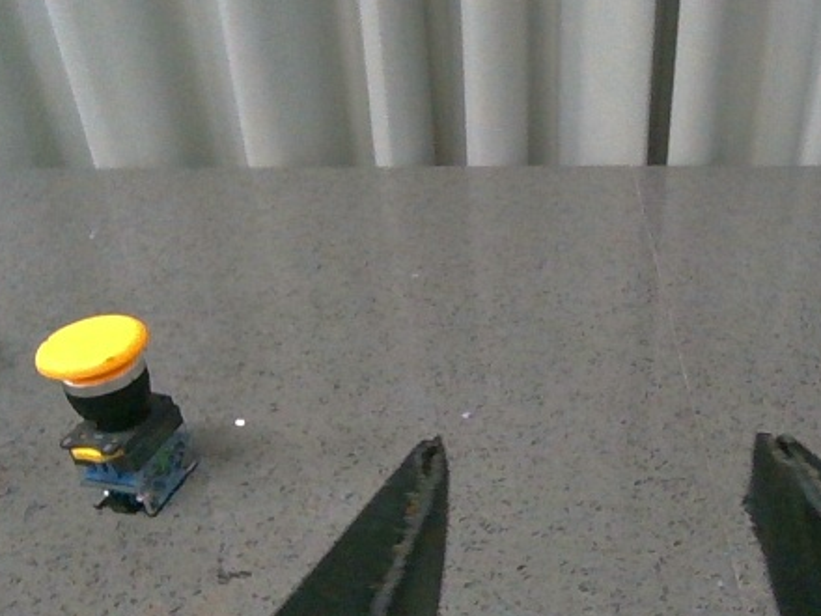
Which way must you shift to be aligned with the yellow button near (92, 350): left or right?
Left.
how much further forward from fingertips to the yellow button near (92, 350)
15.3 cm.
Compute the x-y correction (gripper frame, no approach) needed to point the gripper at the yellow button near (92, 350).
Left: 16.7 cm; down: 8.8 cm.
